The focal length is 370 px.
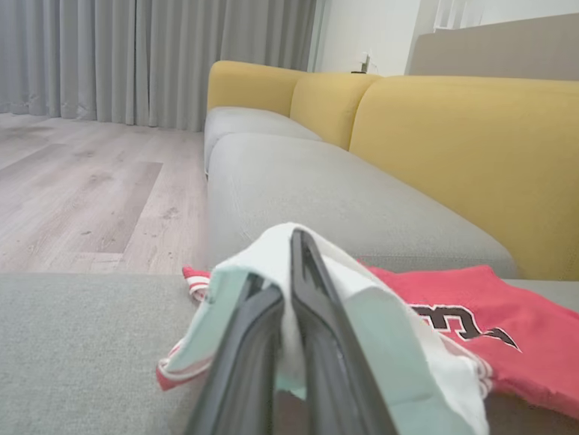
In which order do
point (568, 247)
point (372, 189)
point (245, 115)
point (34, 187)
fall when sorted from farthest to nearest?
point (245, 115) > point (34, 187) > point (372, 189) > point (568, 247)

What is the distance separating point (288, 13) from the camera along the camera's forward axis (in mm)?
3338

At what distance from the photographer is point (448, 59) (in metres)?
1.504

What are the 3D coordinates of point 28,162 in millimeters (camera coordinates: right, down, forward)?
(-1365, -289, 1874)

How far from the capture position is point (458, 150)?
96.3 centimetres

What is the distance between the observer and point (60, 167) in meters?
1.881

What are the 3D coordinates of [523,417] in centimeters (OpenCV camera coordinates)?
(16.6, 14.2, 25.4)

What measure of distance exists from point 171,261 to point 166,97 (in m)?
2.647

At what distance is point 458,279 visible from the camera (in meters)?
0.461

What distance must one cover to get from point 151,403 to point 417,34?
6.407ft

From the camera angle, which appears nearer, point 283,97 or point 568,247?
point 568,247

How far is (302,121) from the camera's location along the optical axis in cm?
237.7

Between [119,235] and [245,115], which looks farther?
[245,115]

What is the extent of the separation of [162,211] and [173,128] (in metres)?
2.166

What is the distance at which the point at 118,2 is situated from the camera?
3000 mm

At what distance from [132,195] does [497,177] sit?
145.3 centimetres

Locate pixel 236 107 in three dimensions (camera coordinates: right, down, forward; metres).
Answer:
(-0.372, -0.769, 2.549)

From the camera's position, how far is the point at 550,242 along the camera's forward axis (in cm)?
69.8

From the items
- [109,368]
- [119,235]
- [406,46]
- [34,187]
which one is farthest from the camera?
[406,46]

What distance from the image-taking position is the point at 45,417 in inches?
8.40

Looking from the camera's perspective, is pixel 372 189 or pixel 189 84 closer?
pixel 372 189

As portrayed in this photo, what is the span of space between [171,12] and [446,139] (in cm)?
299.6

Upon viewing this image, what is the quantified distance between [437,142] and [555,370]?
2.834 ft
